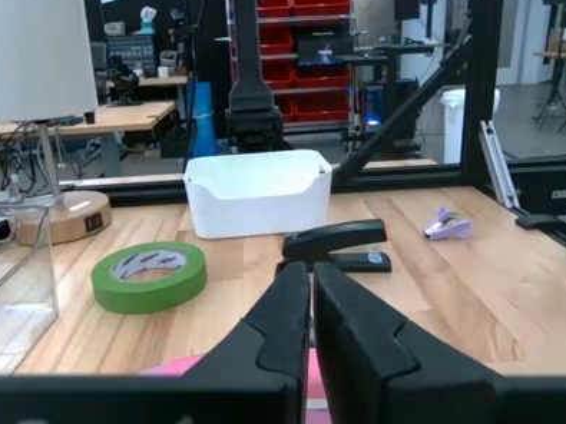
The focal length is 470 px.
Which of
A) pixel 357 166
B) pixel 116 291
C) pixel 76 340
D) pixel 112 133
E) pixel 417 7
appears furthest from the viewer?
pixel 417 7

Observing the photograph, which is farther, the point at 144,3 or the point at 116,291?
the point at 144,3

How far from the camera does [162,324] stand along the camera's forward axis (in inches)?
17.06

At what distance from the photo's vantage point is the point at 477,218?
0.645 metres

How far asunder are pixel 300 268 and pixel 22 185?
2.540 ft

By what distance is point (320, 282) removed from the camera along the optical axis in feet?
0.311

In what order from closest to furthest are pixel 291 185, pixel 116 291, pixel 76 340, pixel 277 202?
pixel 76 340, pixel 116 291, pixel 277 202, pixel 291 185

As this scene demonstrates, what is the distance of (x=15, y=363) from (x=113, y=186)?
0.448m

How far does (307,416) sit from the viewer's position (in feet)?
1.027

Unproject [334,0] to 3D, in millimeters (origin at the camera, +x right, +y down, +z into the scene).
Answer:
(474, -1956, 4271)

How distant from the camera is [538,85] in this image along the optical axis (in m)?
5.178

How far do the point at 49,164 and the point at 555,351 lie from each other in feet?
2.066

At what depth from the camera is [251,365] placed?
0.061 meters

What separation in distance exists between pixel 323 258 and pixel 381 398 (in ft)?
1.533

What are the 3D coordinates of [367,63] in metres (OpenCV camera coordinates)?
(0.705, -1.243, 3.890)

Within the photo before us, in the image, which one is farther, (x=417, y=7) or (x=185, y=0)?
(x=185, y=0)

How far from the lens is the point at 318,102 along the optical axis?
15.066 feet

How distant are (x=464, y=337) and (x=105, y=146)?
214.7 cm

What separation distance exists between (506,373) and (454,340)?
4.9 centimetres

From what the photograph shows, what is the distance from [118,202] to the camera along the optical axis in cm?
75.8

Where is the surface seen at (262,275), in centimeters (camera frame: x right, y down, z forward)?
(-2.3, 7.1, 51.5)

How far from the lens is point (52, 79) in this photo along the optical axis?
0.562 m
